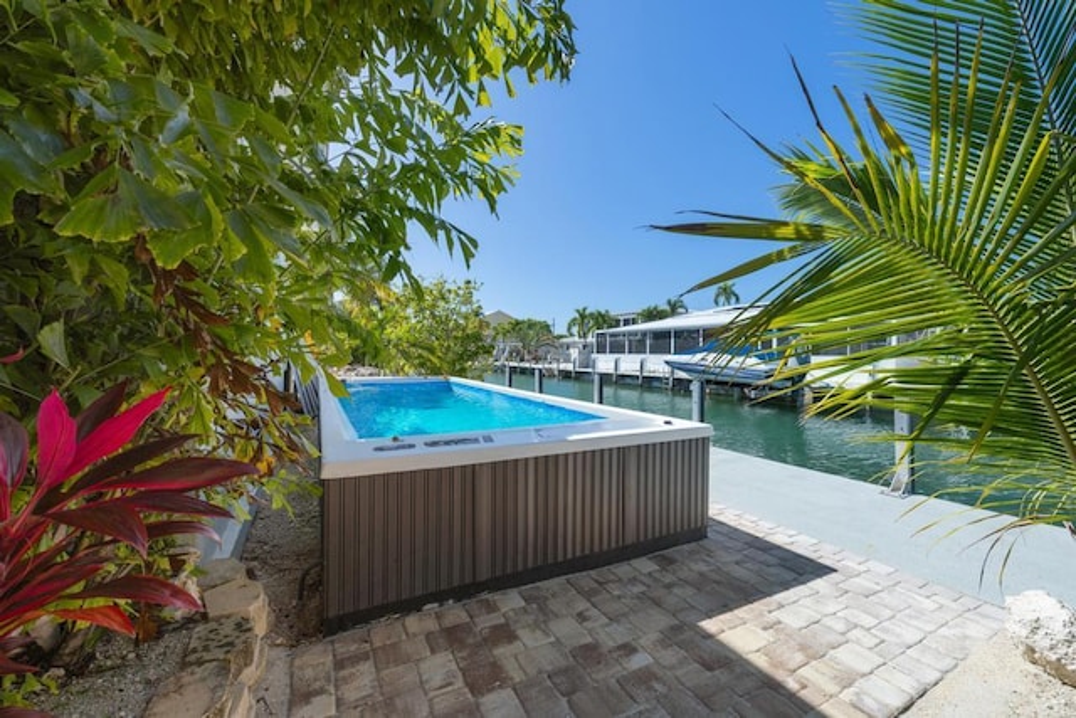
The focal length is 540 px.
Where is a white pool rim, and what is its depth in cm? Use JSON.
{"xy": [486, 441], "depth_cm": 310.7}
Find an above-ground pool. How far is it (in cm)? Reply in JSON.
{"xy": [491, 490], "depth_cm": 301.2}
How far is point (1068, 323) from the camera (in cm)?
159.5
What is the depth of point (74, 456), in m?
1.306
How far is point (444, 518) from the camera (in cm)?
291.1
